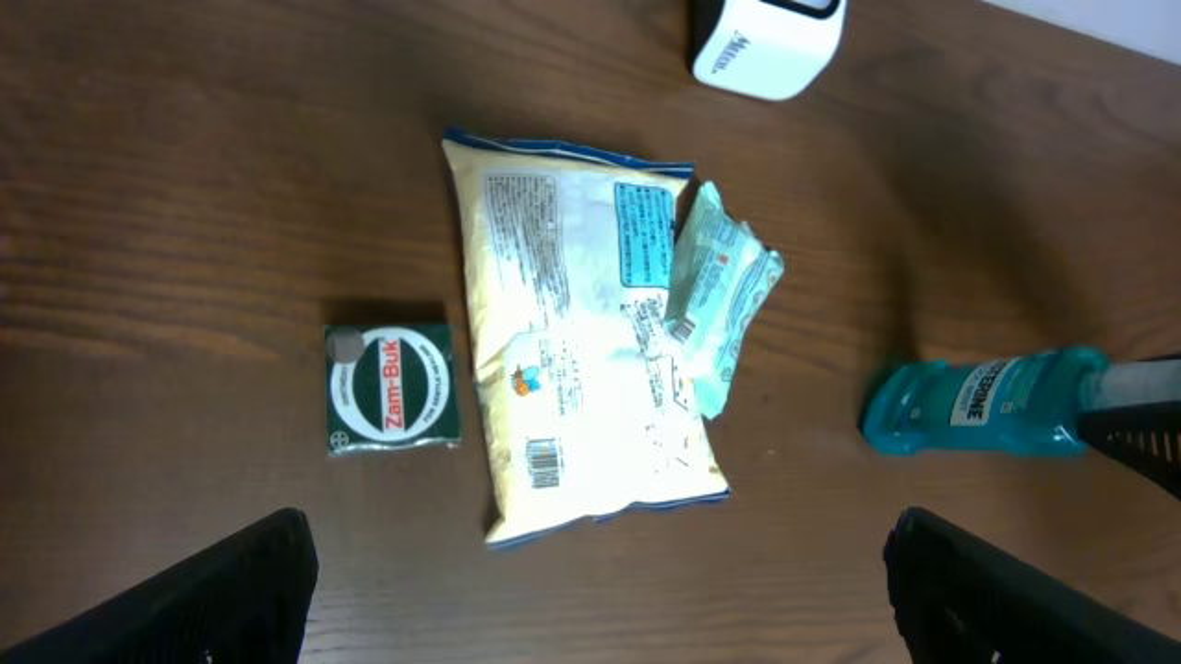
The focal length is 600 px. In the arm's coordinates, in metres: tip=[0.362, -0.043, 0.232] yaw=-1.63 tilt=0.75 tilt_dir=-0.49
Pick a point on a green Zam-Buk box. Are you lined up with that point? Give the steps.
Green Zam-Buk box: pixel (392, 360)
Where the gripper would land if lowered straight down: (427, 484)
Error right in the picture ≈ -0.024 m
Error up in the picture ≈ 0.061 m
Picture right, in the arm's axes = (cos(yaw), sin(yaw)) = (cos(-1.63), sin(-1.63)) = (-0.059, -0.998)
Picture up, in the arm's axes = (-sin(yaw), cos(yaw)) = (0.998, -0.059)
Move = error right × picture right + error up × picture up = -0.024 × (-0.059, -0.998) + 0.061 × (0.998, -0.059) = (0.062, 0.020) m
Target = tip + move = (0.362, -0.043) + (0.062, 0.020) = (0.424, -0.023) m
Distance to move = √(0.062² + 0.020²) = 0.065 m
Lined up (within 0.02 m)? 0.065 ≥ 0.02, so no
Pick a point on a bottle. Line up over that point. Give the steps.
Bottle: pixel (993, 406)
Where the gripper would land if lowered straight down: (427, 484)
Error right in the picture ≈ 0.294 m
Error up in the picture ≈ 0.044 m
Picture right, in the arm's axes = (cos(yaw), sin(yaw)) = (cos(-1.63), sin(-1.63)) = (-0.059, -0.998)
Picture up, in the arm's axes = (-sin(yaw), cos(yaw)) = (0.998, -0.059)
Move = error right × picture right + error up × picture up = 0.294 × (-0.059, -0.998) + 0.044 × (0.998, -0.059) = (0.027, -0.296) m
Target = tip + move = (0.362, -0.043) + (0.027, -0.296) = (0.389, -0.339) m
Distance to move = √(0.027² + (-0.296)²) = 0.297 m
Lined up to begin with (within 0.02 m)? 0.297 ≥ 0.02, so no
